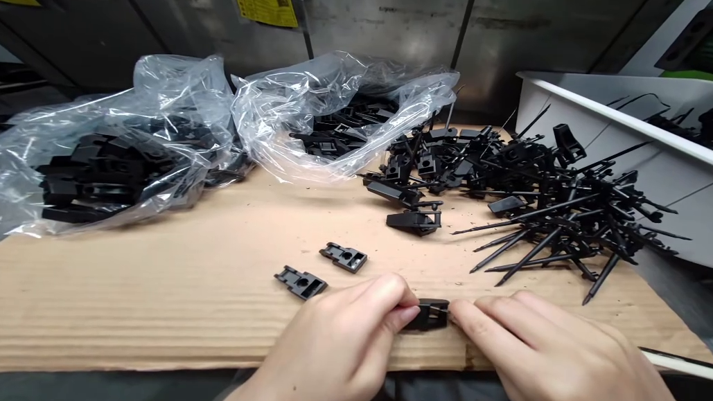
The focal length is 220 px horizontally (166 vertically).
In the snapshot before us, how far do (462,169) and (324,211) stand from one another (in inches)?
6.12

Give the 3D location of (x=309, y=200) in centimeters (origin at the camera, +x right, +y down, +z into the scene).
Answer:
(-5.1, 0.0, 25.9)

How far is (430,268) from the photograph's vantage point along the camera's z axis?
18.4cm

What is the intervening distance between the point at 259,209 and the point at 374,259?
0.14 m

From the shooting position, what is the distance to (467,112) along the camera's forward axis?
0.46 meters

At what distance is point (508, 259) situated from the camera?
0.18 meters

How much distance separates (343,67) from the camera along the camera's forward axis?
306 millimetres

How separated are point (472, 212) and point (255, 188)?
252mm

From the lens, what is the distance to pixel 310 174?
0.23 m

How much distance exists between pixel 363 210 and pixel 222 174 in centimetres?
17.3

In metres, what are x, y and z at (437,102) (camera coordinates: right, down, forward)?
(0.096, -0.154, 0.243)

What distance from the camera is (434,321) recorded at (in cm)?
15.4

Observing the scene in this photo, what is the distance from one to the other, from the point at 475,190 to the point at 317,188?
188mm

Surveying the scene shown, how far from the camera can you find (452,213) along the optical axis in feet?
0.75

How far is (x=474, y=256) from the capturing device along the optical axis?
0.616 feet

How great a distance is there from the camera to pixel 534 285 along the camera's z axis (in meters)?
0.16

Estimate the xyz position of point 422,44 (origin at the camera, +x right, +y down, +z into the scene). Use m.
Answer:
(0.144, -0.456, 0.449)
